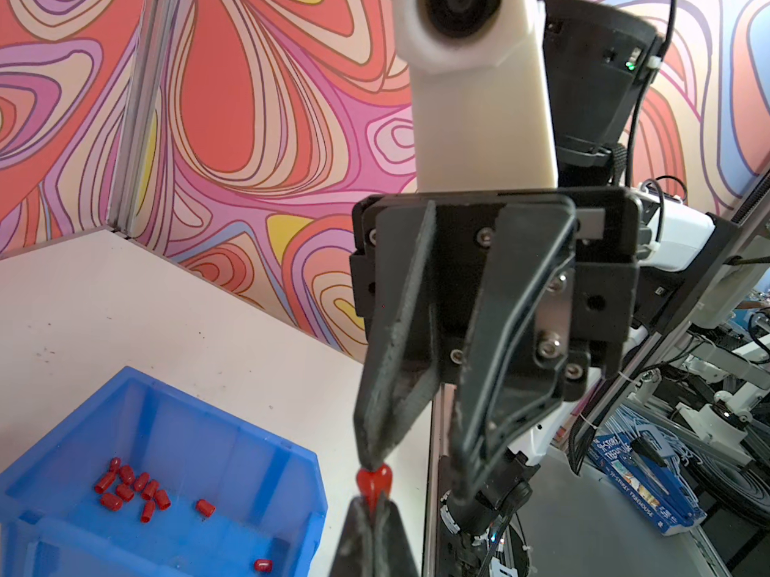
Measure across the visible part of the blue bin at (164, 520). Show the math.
Physical span ~ 24.8 cm
Endpoints: (0, 474), (310, 561)
Span in pixels = sqrt((310 - 0)**2 + (561 - 474)**2) = 322 px
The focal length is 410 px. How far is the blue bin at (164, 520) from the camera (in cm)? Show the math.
Distance from the camera = focal length * physical span / span in pixels = 410 * 24.8 / 322 = 31.6 cm
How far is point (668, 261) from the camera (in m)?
0.388
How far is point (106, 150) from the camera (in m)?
0.769
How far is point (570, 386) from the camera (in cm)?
15.1
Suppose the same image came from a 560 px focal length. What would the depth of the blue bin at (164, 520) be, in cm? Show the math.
Distance from the camera = focal length * physical span / span in pixels = 560 * 24.8 / 322 = 43.1 cm
